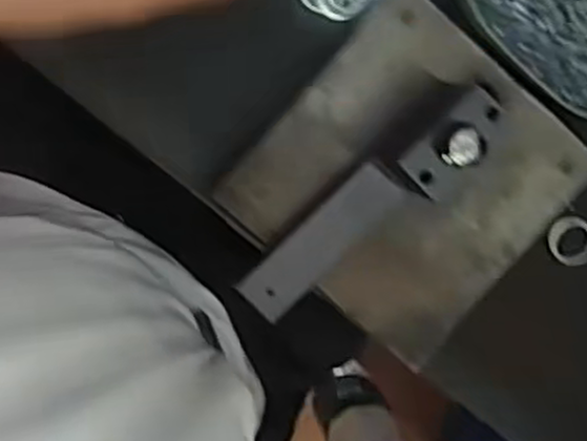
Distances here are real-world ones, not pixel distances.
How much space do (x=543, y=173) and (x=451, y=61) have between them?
80 mm

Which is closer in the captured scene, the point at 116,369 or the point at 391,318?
the point at 116,369

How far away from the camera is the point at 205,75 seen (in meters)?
0.41

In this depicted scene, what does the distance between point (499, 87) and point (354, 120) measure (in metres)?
0.08

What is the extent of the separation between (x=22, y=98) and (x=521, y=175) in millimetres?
329

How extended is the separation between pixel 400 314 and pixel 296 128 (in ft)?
0.38

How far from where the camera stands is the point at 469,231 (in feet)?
1.47

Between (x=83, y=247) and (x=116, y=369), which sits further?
(x=83, y=247)

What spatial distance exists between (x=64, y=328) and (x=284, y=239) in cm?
12.1

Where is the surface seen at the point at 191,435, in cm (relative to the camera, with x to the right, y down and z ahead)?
(-5.0, 10.1, 38.8)

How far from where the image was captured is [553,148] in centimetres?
44.5

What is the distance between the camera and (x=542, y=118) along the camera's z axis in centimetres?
43.9

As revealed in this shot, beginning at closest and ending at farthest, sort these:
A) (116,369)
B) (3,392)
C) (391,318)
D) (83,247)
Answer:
(3,392) → (116,369) → (391,318) → (83,247)

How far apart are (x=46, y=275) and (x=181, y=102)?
0.420 feet

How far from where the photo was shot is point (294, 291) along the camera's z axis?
421 mm

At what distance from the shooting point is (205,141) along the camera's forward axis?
41.2 cm

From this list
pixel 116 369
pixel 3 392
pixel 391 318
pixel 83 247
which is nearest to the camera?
pixel 3 392

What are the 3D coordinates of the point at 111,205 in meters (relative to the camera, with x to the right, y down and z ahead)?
(-0.136, -0.011, 0.580)

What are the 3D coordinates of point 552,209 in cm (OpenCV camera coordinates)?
(13.5, -0.9, 45.6)

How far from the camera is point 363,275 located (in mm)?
438

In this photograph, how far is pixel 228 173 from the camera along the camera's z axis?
0.42m

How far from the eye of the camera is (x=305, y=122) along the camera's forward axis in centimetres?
41.3

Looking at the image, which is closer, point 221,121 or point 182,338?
point 221,121
